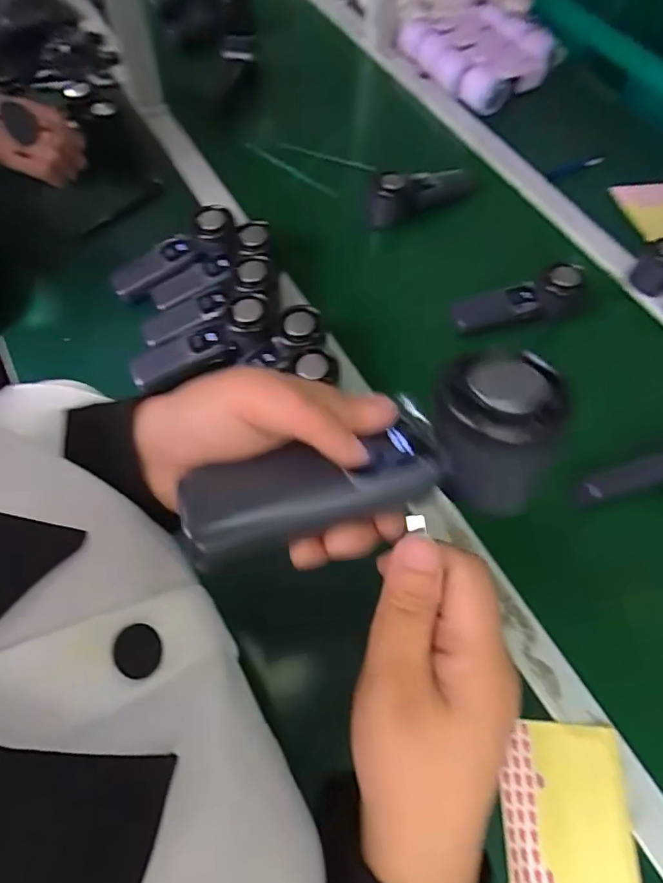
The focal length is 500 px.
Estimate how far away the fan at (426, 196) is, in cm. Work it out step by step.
Edge pixels: (369, 217), (472, 177)
Actual size ≈ 16.0 cm
Apparent size = √((472 - 369)² + (217 - 177)²) = 110 px
Depth = focal length · actual size / apparent size = 500 · 16.0 / 110 = 72.7 cm
